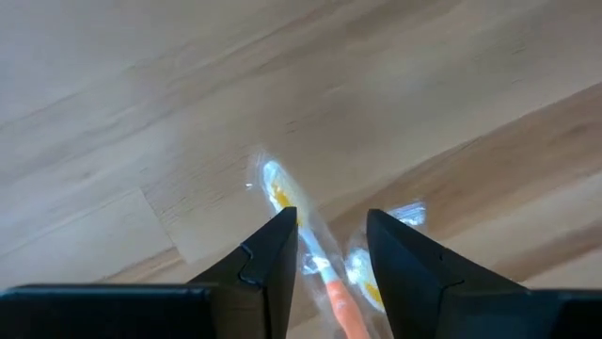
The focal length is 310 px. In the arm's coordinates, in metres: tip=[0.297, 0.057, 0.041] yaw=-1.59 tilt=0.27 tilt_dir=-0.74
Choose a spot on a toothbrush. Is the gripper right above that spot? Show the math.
Toothbrush: at (283, 192)
Going straight down, the gripper lands at: (311, 202)
Error right in the image ≈ -0.013 m
Error up in the image ≈ 0.005 m
Image right, in the arm's axes = (cos(yaw), sin(yaw)) = (cos(-1.59), sin(-1.59)) = (-0.019, -1.000)
Image up, in the arm's axes = (-sin(yaw), cos(yaw)) = (1.000, -0.019)
Move = error right × image right + error up × image up = -0.013 × (-0.019, -1.000) + 0.005 × (1.000, -0.019) = (0.005, 0.013) m
Target = tip + move = (0.297, 0.057) + (0.005, 0.013) = (0.302, 0.070) m
Distance to move = √(0.005² + 0.013²) = 0.014 m
Lined up (within 0.02 m)? 0.014 < 0.02, so yes
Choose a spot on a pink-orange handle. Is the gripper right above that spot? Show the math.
Pink-orange handle: at (348, 314)
Going straight down, the gripper lands at: (311, 202)
Error right in the image ≈ 0.019 m
Error up in the image ≈ -0.062 m
Image right, in the arm's axes = (cos(yaw), sin(yaw)) = (cos(-1.59), sin(-1.59)) = (-0.019, -1.000)
Image up, in the arm's axes = (-sin(yaw), cos(yaw)) = (1.000, -0.019)
Move = error right × image right + error up × image up = 0.019 × (-0.019, -1.000) + (-0.062) × (1.000, -0.019) = (-0.062, -0.018) m
Target = tip + move = (0.297, 0.057) + (-0.062, -0.018) = (0.235, 0.039) m
Distance to move = √((-0.062)² + (-0.018)²) = 0.065 m
Lined up (within 0.02 m)? 0.065 ≥ 0.02, so no
